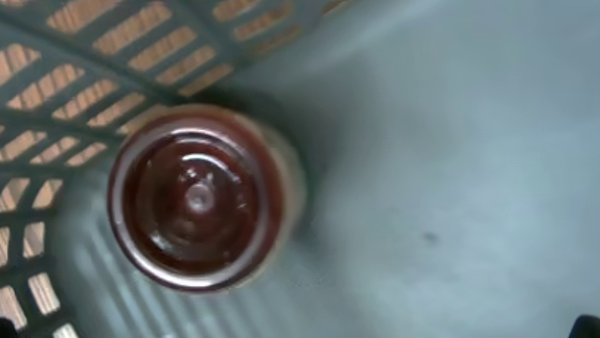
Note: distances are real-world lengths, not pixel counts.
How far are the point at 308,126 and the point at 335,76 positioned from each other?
0.028 metres

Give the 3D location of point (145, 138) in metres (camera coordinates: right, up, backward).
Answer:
(-0.055, 0.011, -0.167)

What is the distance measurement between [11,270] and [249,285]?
11.5cm

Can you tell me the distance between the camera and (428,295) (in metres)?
0.239

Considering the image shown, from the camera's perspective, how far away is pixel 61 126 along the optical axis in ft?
0.626

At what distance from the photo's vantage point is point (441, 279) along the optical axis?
238 mm

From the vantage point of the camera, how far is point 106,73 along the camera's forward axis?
17.1 cm

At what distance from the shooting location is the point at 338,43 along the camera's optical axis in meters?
0.239

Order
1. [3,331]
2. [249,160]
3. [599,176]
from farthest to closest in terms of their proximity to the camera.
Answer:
[599,176] > [249,160] > [3,331]

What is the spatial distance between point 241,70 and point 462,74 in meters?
0.107

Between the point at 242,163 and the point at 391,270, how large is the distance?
0.114 m

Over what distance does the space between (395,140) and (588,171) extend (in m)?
0.090

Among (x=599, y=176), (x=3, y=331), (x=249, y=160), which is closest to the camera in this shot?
(x=3, y=331)

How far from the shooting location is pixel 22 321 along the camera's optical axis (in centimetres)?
21.3

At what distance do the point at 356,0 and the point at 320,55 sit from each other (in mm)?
30

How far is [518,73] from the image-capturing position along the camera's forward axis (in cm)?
23.1

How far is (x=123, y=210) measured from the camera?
16.9 cm

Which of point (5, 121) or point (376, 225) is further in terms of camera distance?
point (376, 225)

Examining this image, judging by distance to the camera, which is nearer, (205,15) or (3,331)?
(3,331)

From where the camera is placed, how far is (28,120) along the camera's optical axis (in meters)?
0.172

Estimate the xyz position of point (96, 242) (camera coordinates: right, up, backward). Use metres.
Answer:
(-0.111, -0.040, -0.254)

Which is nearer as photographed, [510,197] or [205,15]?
[205,15]

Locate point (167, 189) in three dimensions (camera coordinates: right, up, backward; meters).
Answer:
(-0.049, -0.008, -0.173)
